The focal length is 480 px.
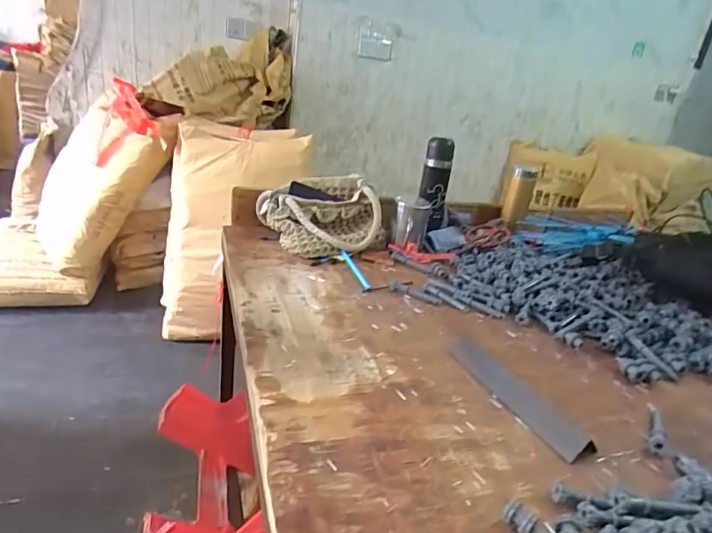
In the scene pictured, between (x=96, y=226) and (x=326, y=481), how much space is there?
212.5 centimetres

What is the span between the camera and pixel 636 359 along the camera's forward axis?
768 mm

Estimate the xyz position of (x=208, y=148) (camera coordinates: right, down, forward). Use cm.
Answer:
(-63.1, -50.8, 207.5)

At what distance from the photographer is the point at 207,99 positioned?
2.448 m

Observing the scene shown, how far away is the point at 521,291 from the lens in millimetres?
913

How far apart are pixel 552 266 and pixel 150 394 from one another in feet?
4.812

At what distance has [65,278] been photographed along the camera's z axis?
225.6 cm

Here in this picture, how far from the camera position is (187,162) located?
7.190ft

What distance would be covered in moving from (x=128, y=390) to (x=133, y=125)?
133.2 centimetres

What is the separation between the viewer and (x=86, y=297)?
2295mm

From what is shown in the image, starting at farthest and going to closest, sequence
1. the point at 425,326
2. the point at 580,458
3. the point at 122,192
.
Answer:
1. the point at 122,192
2. the point at 425,326
3. the point at 580,458

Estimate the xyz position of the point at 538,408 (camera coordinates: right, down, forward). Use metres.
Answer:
(0.237, 0.184, 0.627)

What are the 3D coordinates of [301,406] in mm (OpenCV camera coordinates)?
(-64, 165, 568)

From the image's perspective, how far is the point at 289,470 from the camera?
47.6 cm

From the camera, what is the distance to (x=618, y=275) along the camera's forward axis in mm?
991

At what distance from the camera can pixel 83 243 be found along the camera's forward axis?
7.301ft

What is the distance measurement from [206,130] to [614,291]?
2.019 metres

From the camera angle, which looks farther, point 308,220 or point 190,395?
point 190,395

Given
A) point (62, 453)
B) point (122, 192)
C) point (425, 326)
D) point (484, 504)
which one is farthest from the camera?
point (122, 192)

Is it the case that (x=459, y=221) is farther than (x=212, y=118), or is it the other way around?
(x=212, y=118)

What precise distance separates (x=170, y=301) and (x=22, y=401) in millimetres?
656

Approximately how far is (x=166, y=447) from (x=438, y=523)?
51.48 inches

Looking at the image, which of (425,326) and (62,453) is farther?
(62,453)
